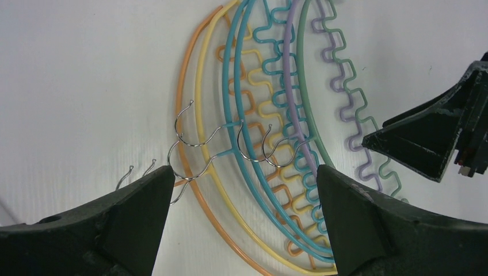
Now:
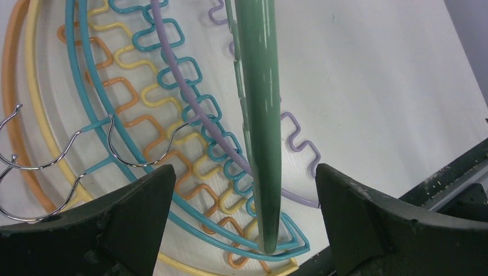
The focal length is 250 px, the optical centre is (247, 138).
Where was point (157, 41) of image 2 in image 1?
[280, 69]
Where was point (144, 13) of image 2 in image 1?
[275, 46]
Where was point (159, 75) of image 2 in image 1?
[274, 95]
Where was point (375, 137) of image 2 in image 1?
[438, 187]
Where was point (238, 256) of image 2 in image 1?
[296, 246]
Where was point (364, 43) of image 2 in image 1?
hidden
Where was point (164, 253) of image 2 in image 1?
[246, 226]
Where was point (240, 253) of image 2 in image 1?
[298, 244]
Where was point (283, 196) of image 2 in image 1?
hidden
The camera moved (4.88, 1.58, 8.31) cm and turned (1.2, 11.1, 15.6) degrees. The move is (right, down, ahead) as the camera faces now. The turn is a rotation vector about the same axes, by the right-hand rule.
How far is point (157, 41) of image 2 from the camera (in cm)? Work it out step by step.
In image 1: (280, 69)
Lens distortion: small
Without the rotation = (280, 69) rotated by (-1.2, -11.1, -15.6) degrees = (213, 75)
Shift in x = 213 - 157 = 56 px
Pixels from centre = 213 - 247 = -34 px
Depth = (focal length * move right - pixels from centre * move ahead) / shift = (250 * 4.88 - (-34) * 8.31) / 56 = (1220 - (-282.54)) / 56 = 1502.54 / 56 = 26.8 cm
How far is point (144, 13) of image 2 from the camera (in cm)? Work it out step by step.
In image 1: (275, 46)
Lens distortion: small
Without the rotation = (275, 46) rotated by (-1.2, -11.1, -15.6) degrees = (202, 54)
Shift in x = 202 - 144 = 58 px
Pixels from centre = 202 - 247 = -45 px
Depth = (focal length * move right - pixels from centre * move ahead) / shift = (250 * 4.88 - (-45) * 8.31) / 58 = (1220 - (-373.95)) / 58 = 1593.95 / 58 = 27.5 cm
